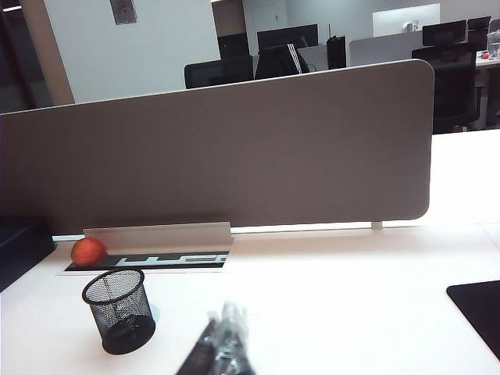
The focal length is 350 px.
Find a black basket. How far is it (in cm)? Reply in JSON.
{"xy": [120, 312], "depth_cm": 52.4}
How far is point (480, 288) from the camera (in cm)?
56.2
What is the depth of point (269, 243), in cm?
78.7
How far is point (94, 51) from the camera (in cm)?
209.8
